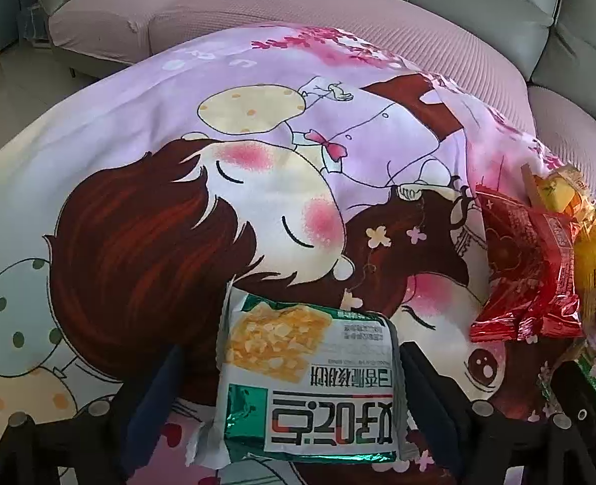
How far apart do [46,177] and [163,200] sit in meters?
0.085

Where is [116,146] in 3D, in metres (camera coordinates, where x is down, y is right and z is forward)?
(-0.058, -0.106, 0.155)

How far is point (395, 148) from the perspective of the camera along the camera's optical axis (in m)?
0.180

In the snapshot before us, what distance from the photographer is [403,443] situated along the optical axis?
0.081 metres

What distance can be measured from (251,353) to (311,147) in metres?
0.119

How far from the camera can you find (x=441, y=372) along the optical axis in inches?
4.65

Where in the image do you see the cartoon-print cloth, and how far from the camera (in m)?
(98, 199), 0.132 m

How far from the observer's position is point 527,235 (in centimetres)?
11.8

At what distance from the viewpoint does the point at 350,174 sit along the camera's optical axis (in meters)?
0.165

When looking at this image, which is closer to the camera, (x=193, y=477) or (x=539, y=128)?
(x=193, y=477)

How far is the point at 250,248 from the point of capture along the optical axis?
13.5cm

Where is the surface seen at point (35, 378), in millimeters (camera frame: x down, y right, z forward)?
(53, -106, 82)

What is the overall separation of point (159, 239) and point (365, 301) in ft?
0.311

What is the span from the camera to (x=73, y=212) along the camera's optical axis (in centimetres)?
12.5

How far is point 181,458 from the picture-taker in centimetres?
8.5

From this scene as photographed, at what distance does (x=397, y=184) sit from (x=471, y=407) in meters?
0.127

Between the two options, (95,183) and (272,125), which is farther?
(272,125)

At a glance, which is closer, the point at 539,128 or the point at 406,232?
the point at 406,232

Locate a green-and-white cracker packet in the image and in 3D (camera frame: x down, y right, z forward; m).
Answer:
[312,386], at (0.044, 0.005, 0.088)
